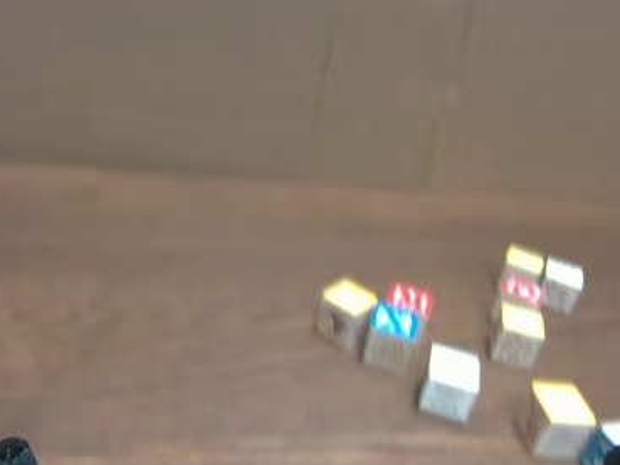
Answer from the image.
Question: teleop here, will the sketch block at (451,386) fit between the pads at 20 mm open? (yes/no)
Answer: No.

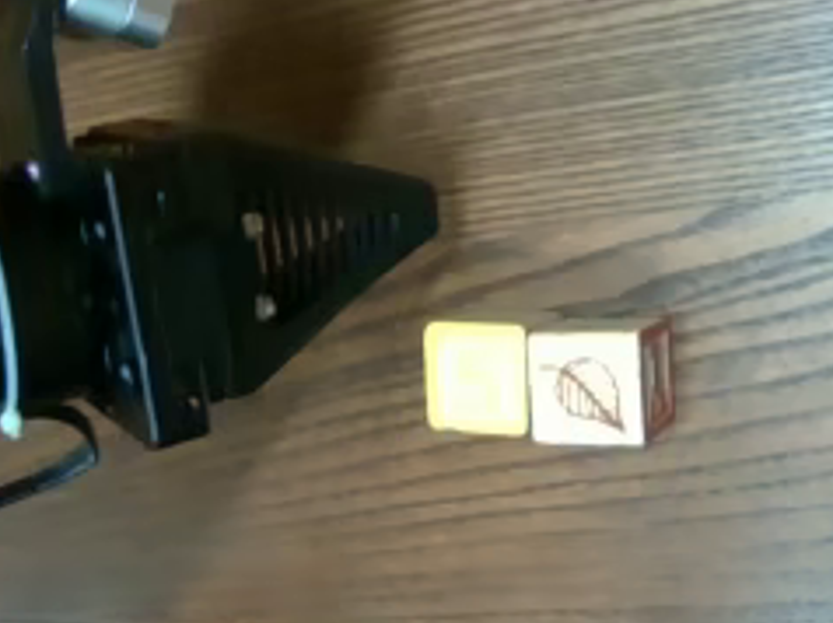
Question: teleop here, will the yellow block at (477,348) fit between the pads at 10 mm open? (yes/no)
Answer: No.

